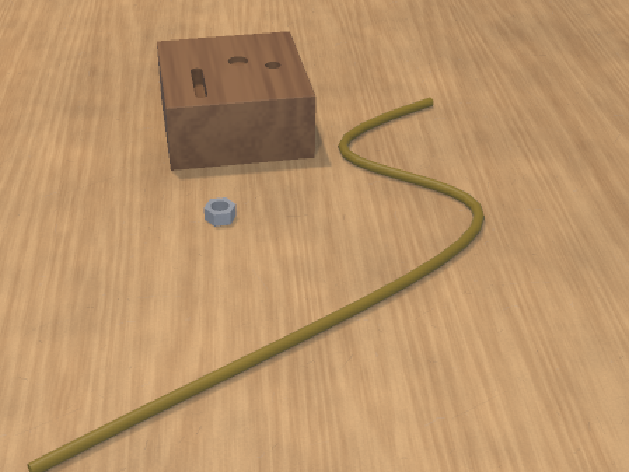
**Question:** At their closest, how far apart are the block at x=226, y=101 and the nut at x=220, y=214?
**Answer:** about 4 centimeters

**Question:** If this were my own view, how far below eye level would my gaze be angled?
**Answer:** about 36°

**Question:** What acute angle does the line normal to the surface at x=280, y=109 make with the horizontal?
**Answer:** about 0°

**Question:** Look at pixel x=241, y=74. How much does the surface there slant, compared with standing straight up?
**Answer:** about 90°

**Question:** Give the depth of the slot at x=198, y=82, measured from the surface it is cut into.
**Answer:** about 1 centimeter

